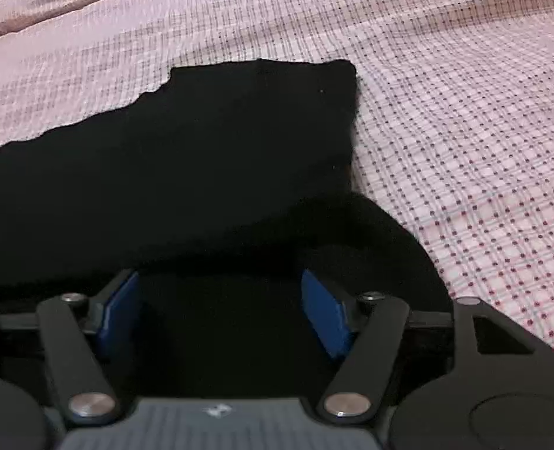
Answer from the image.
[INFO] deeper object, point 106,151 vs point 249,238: Point 106,151
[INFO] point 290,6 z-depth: 15.5 in
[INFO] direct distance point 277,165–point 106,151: 4.5 in
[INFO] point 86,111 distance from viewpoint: 13.8 in
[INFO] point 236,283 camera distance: 6.2 in
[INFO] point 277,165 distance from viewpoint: 7.8 in
